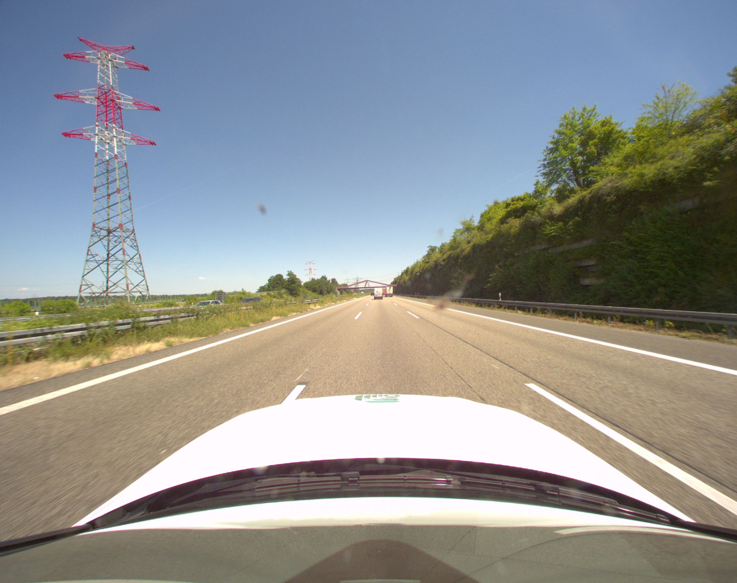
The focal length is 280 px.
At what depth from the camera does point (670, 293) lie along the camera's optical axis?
11.7 metres

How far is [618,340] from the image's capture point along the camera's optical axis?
26.1 ft

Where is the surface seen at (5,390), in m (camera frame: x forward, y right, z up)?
(4.49, -6.00, -1.61)

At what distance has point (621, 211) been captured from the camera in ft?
49.4

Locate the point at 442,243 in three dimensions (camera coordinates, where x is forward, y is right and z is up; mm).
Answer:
(65080, 16138, 10793)

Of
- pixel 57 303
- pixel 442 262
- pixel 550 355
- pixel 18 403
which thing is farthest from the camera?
pixel 442 262

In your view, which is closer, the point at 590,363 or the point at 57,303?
the point at 590,363

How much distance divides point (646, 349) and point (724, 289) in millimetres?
6665

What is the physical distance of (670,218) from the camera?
1215 centimetres

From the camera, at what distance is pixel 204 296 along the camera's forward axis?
70372 mm

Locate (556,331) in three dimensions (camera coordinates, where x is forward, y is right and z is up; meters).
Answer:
(10.16, 6.76, -1.51)

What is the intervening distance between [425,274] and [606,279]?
61131 millimetres

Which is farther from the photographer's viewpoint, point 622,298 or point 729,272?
point 622,298

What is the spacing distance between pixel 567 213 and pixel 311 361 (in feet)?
70.7

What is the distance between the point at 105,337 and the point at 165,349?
6.32 feet

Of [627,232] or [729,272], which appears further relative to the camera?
[627,232]

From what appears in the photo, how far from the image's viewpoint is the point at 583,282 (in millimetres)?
17540

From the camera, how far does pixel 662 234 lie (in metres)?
12.3

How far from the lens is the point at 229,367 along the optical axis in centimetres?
581

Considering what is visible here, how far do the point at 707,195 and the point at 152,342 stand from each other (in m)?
21.4

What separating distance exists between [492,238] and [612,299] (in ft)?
63.2

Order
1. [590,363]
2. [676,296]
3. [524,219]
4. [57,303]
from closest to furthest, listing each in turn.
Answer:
[590,363]
[676,296]
[524,219]
[57,303]

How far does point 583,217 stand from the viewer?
18.3 meters
